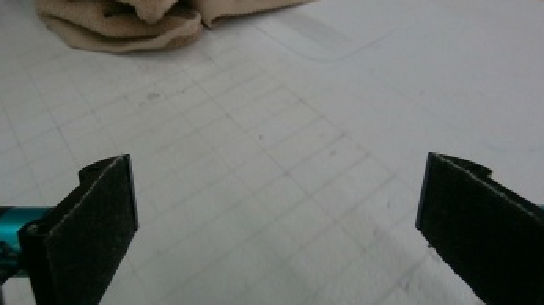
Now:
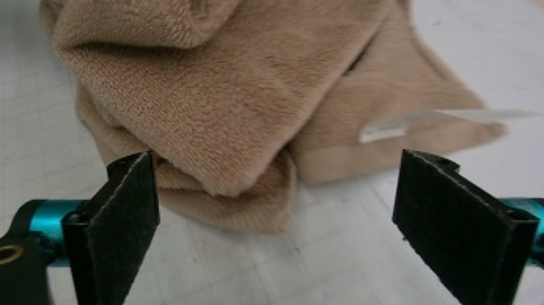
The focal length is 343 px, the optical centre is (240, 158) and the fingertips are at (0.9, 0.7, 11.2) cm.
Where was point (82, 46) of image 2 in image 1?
out of view
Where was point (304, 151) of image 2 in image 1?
[203, 1]
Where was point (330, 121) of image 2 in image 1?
out of view
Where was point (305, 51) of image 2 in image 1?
out of view
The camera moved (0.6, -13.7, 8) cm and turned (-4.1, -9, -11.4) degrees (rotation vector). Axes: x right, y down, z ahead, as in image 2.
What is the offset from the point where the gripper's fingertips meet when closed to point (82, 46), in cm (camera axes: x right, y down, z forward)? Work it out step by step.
Same point in image 1: out of view, so can't triangulate
Depth ≈ 18.0 cm
Right of the camera = (x − centre x) × depth / focal length = (82 − 240) × 18.0 / 343 = -8.3 cm
Down from the camera = (y − centre y) × depth / focal length = (46 − 158) × 18.0 / 343 = -5.9 cm
Offset = (right, down, depth) − fingertips = (-8.3, -5.9, 18.0) − (0.9, 0.7, 11.2) = (-9.2, -6.6, 6.8) cm
Would the fingertips close on that exact spot? no
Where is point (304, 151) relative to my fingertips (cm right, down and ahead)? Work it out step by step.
Same point in image 1: (203, 1)
Lens distortion: small
Without the rotation = (203, 1) rotated by (4.1, 9, 11.4) degrees = (292, -29)
Disparity in y = -29 − 151 = -180 px
Pixels from centre = -29 − 158 = -187 px
Depth = (focal length × move down − pixels from centre × move ahead) / disparity = (343 × (-13.7) − (-187) × 8) / (-180) = (-4699.1 − (-1496)) / (-180) = -3203.1 / (-180) = 17.8 cm
Right of the camera = (x − centre x) × depth / focal length = (304 − 240) × 17.8 / 343 = 3.3 cm
Down from the camera = (y − centre y) × depth / focal length = (151 − 158) × 17.8 / 343 = -0.4 cm
Offset = (right, down, depth) − fingertips = (3.3, -0.4, 17.8) − (0.9, 0.7, 11.2) = (2.4, -1.1, 6.6) cm
Would the fingertips close on that exact spot? no
